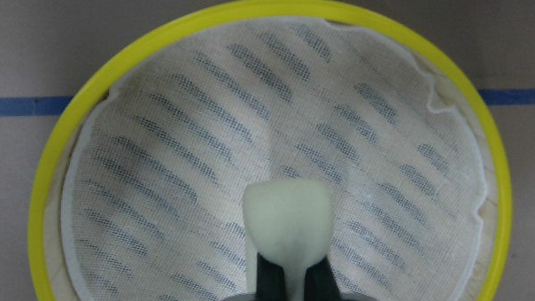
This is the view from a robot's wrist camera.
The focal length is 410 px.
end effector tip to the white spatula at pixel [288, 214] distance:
3 centimetres
